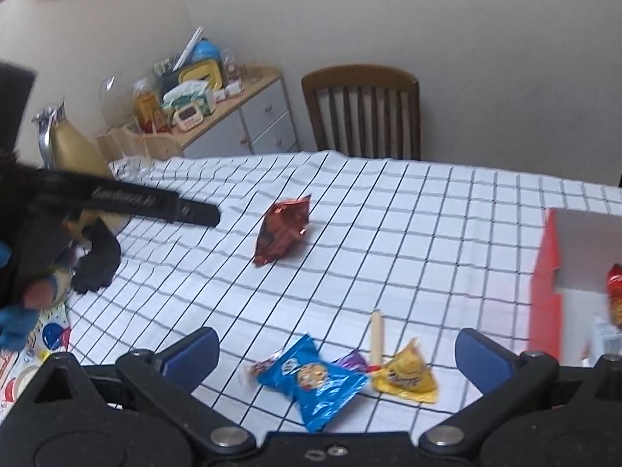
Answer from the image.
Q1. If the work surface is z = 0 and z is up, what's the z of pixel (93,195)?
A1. It's 25.3 cm up.

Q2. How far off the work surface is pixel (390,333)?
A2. Its height is 0.0 cm.

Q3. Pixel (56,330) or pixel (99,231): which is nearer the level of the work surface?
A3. It's pixel (56,330).

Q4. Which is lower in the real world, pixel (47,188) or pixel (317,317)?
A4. It's pixel (317,317).

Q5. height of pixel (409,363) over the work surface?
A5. Its height is 3.6 cm.

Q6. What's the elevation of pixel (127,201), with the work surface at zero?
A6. Its height is 23.9 cm.

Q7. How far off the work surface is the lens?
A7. It's 31.6 cm up.

